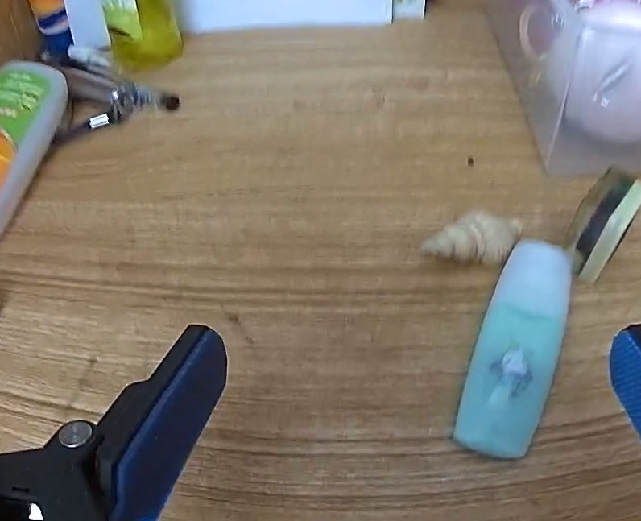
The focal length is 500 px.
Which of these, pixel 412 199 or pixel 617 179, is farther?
pixel 412 199

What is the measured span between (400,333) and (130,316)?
0.308 ft

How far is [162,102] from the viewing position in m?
0.235

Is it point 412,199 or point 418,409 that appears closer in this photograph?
point 418,409

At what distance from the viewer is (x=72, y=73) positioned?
0.247 m

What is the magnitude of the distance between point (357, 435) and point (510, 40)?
205mm

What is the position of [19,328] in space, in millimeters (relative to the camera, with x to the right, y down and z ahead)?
(-119, 30, 168)

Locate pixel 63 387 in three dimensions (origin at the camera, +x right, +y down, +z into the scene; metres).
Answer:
(-0.091, 0.046, 0.153)

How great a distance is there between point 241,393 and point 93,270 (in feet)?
0.265

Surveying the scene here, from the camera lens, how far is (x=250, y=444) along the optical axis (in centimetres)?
13.9

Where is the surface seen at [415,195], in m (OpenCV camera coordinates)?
(0.037, -0.025, 0.189)

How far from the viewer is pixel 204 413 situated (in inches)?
4.07

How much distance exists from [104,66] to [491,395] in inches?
10.53

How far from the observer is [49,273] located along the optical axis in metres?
0.183

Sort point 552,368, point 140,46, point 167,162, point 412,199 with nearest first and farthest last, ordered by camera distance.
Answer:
point 552,368 < point 412,199 < point 167,162 < point 140,46

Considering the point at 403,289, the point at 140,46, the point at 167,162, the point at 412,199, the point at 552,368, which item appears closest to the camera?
the point at 552,368

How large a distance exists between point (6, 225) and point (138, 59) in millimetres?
123

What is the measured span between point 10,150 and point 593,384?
0.255m

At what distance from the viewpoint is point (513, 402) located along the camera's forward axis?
0.408 ft

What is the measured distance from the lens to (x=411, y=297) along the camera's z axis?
0.163 m

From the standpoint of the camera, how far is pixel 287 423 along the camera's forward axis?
14.2 centimetres

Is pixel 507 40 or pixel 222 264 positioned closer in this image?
pixel 222 264

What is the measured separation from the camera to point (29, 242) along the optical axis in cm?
19.3
